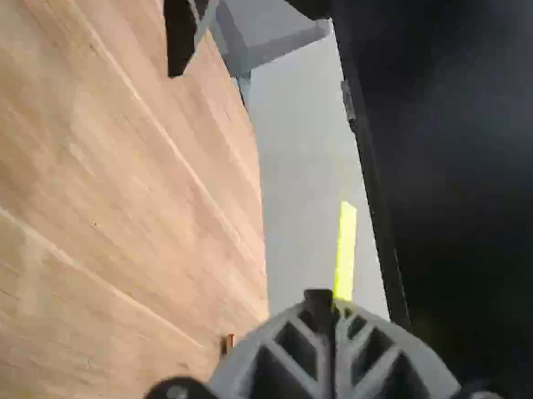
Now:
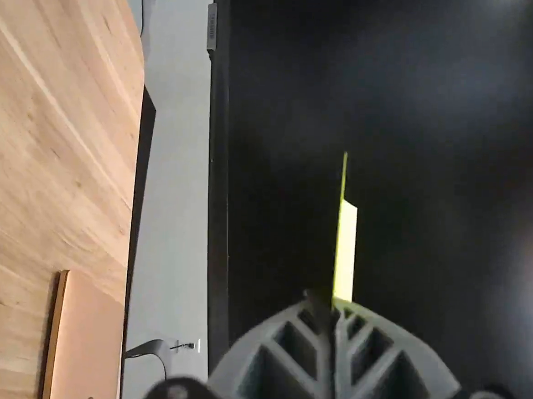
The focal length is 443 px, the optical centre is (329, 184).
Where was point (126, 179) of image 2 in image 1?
[259, 250]
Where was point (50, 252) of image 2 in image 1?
[217, 320]
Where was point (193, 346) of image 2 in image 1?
out of view
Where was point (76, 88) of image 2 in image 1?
[216, 173]
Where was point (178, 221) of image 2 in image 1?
[286, 287]
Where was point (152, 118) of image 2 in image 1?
hidden
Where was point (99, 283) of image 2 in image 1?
hidden
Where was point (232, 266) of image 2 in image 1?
[411, 301]
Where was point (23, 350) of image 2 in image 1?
out of view
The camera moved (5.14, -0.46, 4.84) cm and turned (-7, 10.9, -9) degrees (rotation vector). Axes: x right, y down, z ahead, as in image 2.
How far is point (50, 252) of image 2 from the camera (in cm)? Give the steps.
Same point in image 1: (217, 320)
Lens distortion: too large to triangulate
Depth by eye ≈ 46.6 cm
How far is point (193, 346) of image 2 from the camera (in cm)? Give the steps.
Same point in image 1: out of view, so can't triangulate
Depth by eye ≈ 236.6 cm
